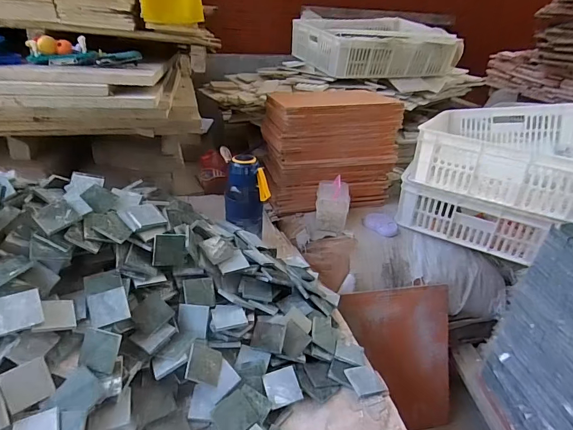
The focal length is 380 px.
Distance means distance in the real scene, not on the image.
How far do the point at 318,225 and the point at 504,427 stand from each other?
2.267 ft

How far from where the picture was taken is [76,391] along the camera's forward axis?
0.49 meters

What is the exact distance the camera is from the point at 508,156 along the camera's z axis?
2.777 ft

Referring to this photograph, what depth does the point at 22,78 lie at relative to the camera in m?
0.73

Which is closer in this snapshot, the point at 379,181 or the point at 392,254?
the point at 392,254

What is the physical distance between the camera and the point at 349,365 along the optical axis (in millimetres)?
622

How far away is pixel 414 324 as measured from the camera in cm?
100.2

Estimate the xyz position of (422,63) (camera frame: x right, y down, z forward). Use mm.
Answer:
(541, -600, 1510)

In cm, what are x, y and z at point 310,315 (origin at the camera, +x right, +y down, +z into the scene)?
(4.3, 17.9, 67.6)

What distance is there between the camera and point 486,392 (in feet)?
3.40

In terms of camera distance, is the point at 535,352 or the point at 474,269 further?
the point at 474,269

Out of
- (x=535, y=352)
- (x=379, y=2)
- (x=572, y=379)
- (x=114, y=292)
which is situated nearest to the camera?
(x=114, y=292)

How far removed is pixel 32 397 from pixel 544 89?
2.32 meters

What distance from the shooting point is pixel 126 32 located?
2.884 feet

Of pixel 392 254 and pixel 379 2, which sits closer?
pixel 392 254

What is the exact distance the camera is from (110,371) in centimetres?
50.6

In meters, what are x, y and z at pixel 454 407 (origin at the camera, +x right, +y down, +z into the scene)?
(0.468, 0.534, 1.059)

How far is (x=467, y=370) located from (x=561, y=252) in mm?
501

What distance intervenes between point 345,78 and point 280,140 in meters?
0.60

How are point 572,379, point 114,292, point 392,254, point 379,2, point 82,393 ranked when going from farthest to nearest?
point 379,2 > point 392,254 > point 572,379 > point 114,292 > point 82,393

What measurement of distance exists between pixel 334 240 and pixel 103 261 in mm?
586

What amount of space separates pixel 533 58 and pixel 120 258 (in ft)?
6.78

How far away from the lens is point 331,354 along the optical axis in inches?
25.07
